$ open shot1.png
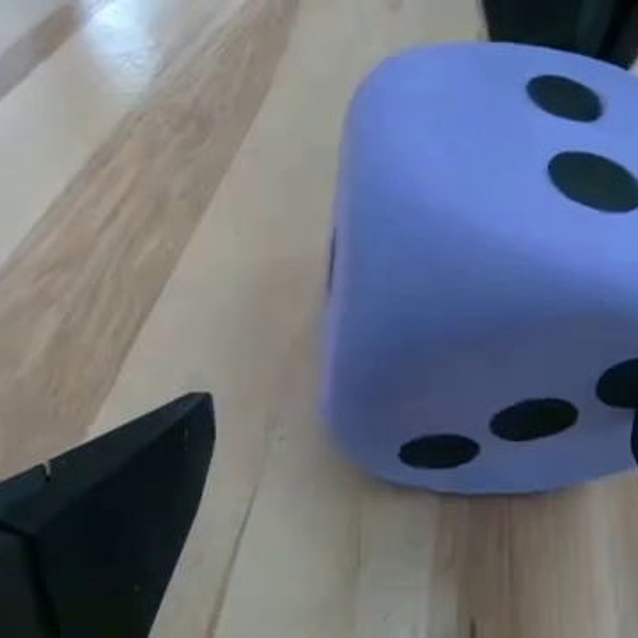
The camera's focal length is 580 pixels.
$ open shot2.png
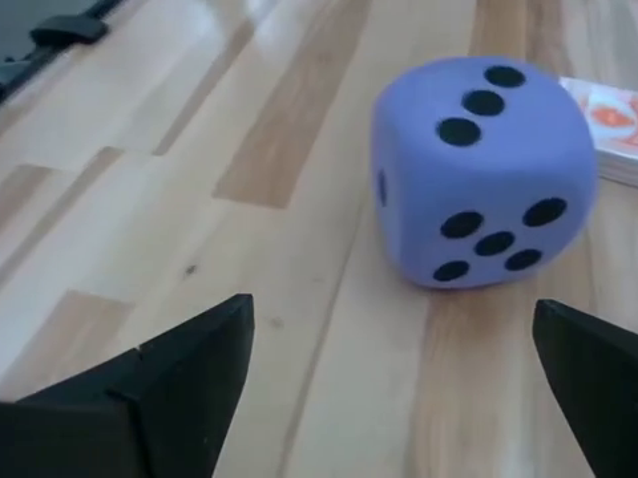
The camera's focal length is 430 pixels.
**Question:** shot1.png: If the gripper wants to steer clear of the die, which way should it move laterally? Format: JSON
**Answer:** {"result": "left"}

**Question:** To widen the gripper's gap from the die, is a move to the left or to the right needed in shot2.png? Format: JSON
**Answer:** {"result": "left"}

